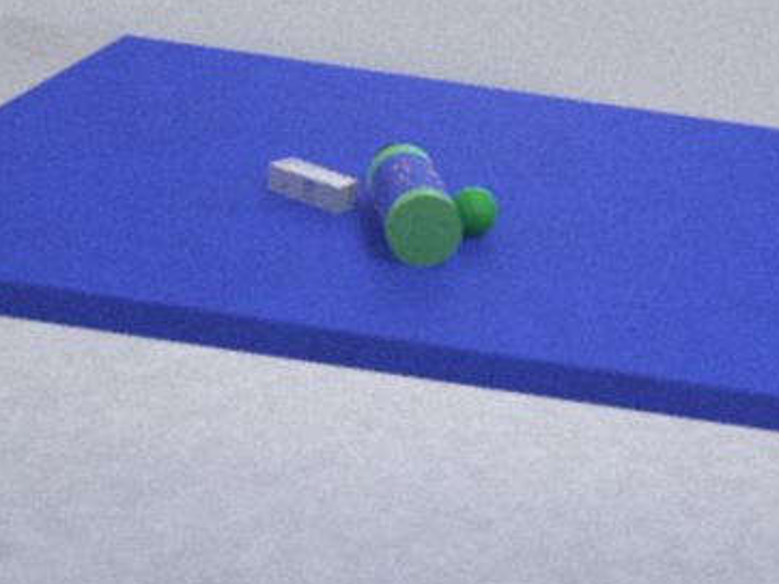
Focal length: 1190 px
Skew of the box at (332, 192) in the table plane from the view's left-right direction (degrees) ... 37 deg
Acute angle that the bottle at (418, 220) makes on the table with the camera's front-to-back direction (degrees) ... 10 deg
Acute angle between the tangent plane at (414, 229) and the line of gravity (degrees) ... 0 deg
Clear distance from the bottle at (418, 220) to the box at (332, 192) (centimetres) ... 0.7 cm
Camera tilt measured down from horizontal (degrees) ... 23 deg
